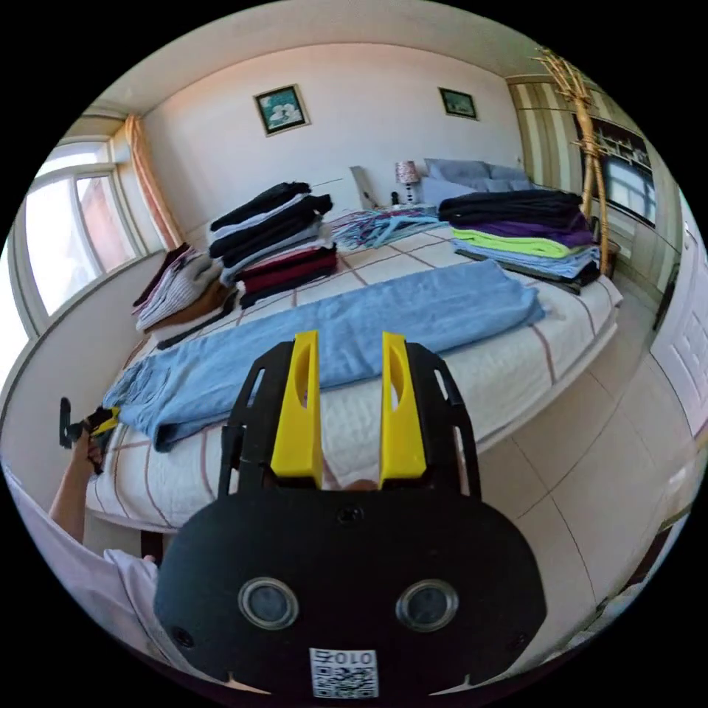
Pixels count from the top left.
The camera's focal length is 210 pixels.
**Question:** Give me the depth of the spot at pixel (521, 411). Roughly is fine.
**Answer:** Roughly 23 centimetres

**Question:** I'd like the distance from the camera to the spot at pixel (187, 357). Roughly is fine.
**Answer:** Roughly 48 centimetres

**Question:** Compute the norm of the vector from the spot at pixel (187, 357) to the spot at pixel (434, 459). Roughly is fine.
**Answer:** Roughly 65 centimetres

**Question:** What's the straight distance from the spot at pixel (521, 411) over to the spot at pixel (335, 286)? Roughly is fine.
**Answer:** Roughly 53 centimetres

**Question:** What's the camera-distance offset of the spot at pixel (436, 201) beyond the spot at pixel (338, 279)? Roughly is fine.
**Answer:** Roughly 103 centimetres

